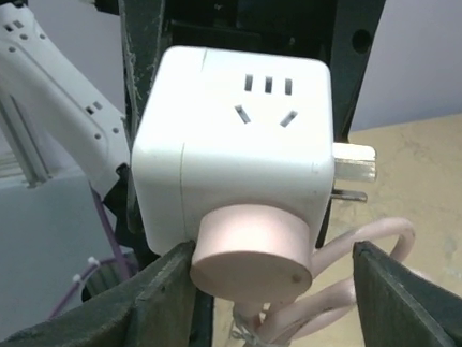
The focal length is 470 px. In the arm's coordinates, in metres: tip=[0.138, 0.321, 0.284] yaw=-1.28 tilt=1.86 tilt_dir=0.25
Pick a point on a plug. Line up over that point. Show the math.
Plug: pixel (234, 165)
Going straight down, the gripper lands at: (276, 239)
Offset right in the picture ≈ -0.007 m
Offset up in the picture ≈ -0.006 m (measured parallel to the ground, though from here the point appears above the landing spot)
Picture right, in the arm's axes = (cos(yaw), sin(yaw)) = (cos(-1.28), sin(-1.28)) = (0.287, -0.958)
Picture up, in the arm's axes = (-sin(yaw), cos(yaw)) = (0.958, 0.287)
Move = offset right · picture right + offset up · picture up = -0.007 · (0.287, -0.958) + (-0.006) · (0.958, 0.287) = (-0.008, 0.005) m
New position = tip + move = (0.138, 0.321) + (-0.008, 0.005) = (0.130, 0.326) m
Distance to move = √((-0.008)² + 0.005²) = 0.009 m
Lined up to begin with (within 0.02 m)? 0.009 < 0.02, so yes
